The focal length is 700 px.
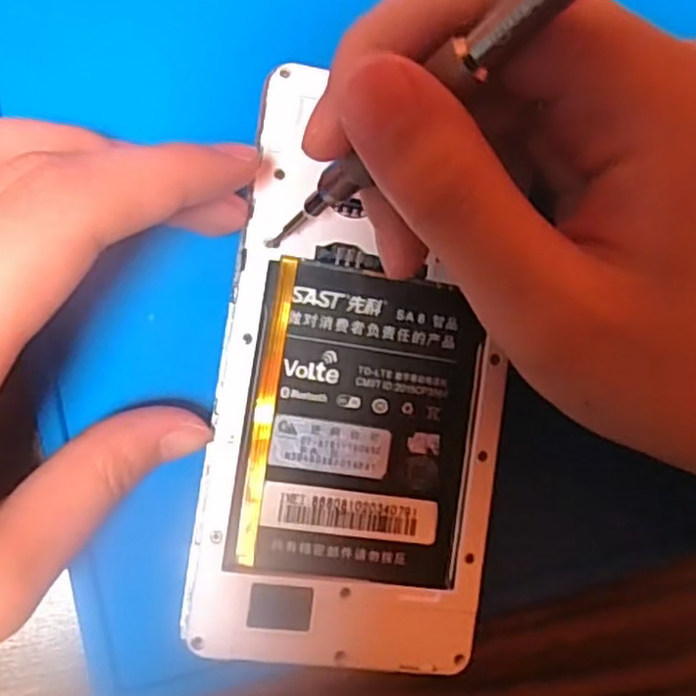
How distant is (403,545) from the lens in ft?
0.565

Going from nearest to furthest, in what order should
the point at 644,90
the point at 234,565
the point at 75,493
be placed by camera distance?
the point at 644,90, the point at 75,493, the point at 234,565

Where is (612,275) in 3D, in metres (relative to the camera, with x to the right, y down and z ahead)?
(0.044, -0.012, 0.117)

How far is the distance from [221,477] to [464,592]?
0.065 metres

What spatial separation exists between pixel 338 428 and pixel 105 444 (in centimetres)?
5.4

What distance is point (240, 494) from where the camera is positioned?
165 mm

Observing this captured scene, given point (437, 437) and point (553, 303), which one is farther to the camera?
point (437, 437)

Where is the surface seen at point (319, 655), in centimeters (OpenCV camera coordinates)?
(-0.7, 7.2, 16.4)

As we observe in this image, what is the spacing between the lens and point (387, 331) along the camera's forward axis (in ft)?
0.566

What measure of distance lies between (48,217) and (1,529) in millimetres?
60

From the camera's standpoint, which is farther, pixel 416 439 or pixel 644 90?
pixel 416 439

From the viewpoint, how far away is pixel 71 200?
0.114 metres

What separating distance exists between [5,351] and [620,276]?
10.1 centimetres

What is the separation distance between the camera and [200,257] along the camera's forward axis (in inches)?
6.62

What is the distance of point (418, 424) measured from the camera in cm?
17.4

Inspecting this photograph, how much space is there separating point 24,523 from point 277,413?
5.9 cm

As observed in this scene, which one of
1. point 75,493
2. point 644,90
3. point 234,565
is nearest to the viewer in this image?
point 644,90

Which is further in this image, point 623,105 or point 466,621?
point 466,621

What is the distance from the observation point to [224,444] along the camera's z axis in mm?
162

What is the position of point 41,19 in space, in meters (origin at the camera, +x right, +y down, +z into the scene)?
(-0.073, -0.078, 0.166)

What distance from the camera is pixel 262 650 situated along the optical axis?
0.533ft

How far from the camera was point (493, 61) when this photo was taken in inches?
4.43

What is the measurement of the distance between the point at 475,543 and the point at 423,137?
0.339 feet
